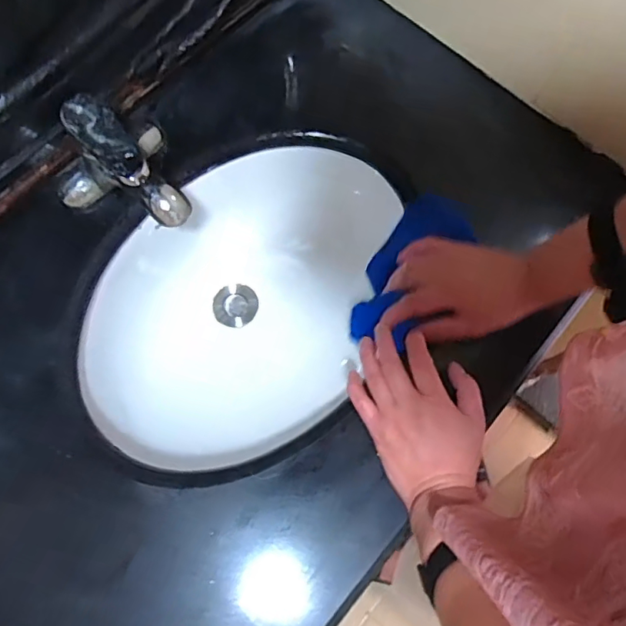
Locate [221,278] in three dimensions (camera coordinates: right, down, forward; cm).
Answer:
(-12.5, -4.8, 72.5)

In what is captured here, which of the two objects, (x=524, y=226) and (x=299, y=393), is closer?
(x=524, y=226)

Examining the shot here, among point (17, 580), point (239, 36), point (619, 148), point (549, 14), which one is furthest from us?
point (239, 36)

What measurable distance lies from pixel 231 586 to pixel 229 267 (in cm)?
40.0

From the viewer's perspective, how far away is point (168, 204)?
1.716ft

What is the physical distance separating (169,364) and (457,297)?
36.8cm

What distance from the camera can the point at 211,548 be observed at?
492 mm

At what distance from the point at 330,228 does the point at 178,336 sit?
24.7 centimetres

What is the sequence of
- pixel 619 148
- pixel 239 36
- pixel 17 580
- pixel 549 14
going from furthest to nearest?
pixel 239 36 → pixel 619 148 → pixel 549 14 → pixel 17 580

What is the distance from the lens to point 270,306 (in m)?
0.725

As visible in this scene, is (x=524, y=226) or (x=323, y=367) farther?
(x=323, y=367)

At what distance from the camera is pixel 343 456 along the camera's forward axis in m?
0.512

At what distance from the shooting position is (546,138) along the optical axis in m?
0.631

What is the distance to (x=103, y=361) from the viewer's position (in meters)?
0.629

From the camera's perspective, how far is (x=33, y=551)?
47.8cm

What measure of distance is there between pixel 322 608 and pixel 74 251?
0.440m

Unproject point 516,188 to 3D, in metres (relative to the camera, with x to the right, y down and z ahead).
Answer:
(0.237, -0.146, 0.617)

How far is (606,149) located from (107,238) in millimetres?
569

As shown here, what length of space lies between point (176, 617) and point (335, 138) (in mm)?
526

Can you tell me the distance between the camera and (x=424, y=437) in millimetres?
470

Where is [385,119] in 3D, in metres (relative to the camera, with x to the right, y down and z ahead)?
(0.086, -0.229, 0.628)

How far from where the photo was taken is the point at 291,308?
72.0 centimetres

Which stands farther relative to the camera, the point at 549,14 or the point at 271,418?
the point at 271,418
